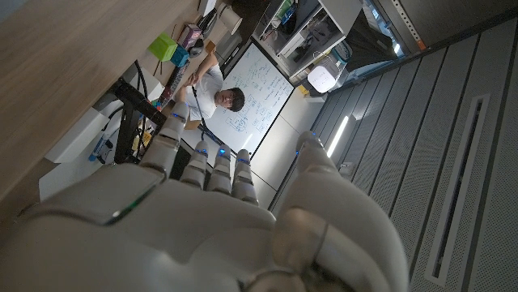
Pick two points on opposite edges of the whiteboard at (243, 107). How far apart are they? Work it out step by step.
Physical span ≈ 114.3 cm
Endpoints: (223, 141), (271, 64)
Span in pixels = √((271 - 223)² + (141 - 64)²) = 91 px
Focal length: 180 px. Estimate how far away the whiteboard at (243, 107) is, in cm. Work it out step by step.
Distance = focal length · physical span / span in pixels = 180 · 114.3 / 91 = 226.1 cm
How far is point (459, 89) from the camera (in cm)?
142.3
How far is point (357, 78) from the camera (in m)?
2.658
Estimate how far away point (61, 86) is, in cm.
30.7
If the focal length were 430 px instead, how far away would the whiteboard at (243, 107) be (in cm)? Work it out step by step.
Distance = focal length · physical span / span in pixels = 430 · 114.3 / 91 = 540.1 cm
